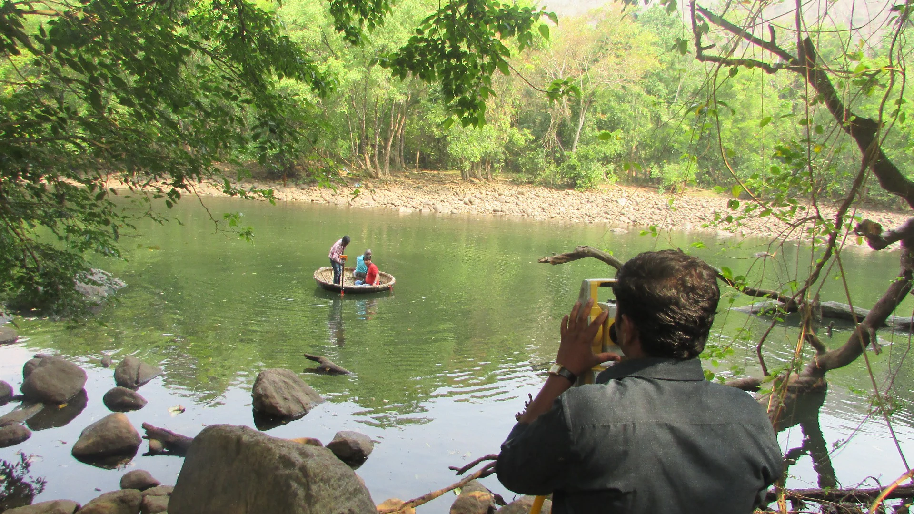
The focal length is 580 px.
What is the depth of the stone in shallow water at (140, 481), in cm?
501.2
